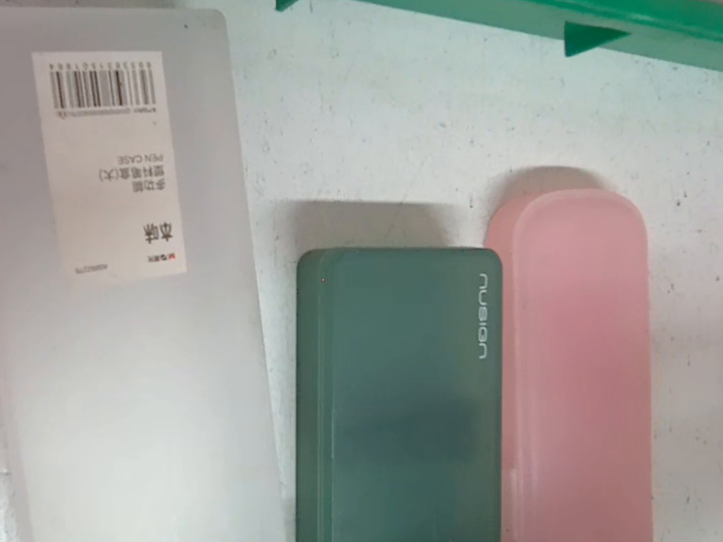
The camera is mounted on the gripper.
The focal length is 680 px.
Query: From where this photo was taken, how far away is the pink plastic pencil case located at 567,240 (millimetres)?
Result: Roughly 261 millimetres
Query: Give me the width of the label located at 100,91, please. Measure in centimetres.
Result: Roughly 3 centimetres
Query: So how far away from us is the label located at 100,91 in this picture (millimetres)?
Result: Roughly 170 millimetres
